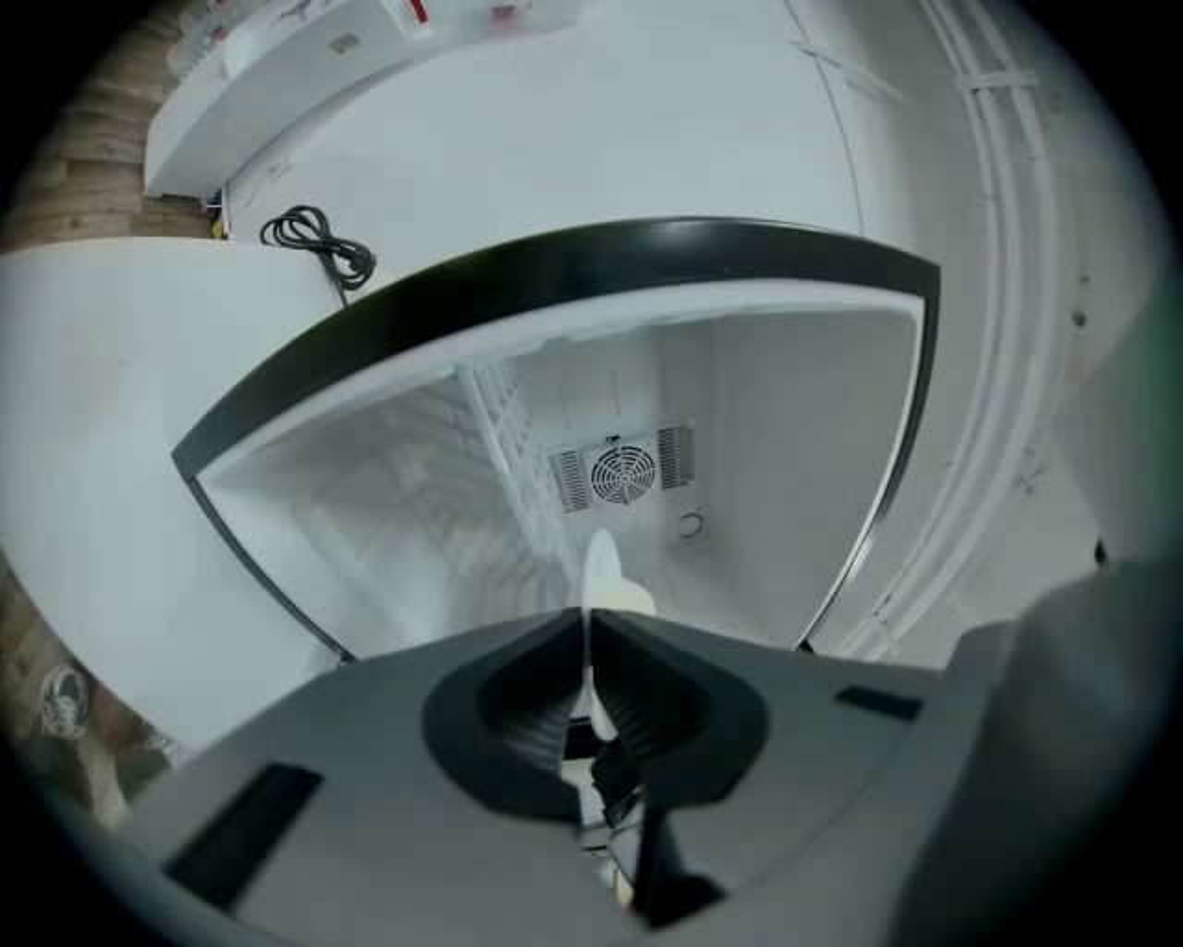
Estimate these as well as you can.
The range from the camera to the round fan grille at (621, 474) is 0.34 m.
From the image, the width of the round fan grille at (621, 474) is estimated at 0.08 m.
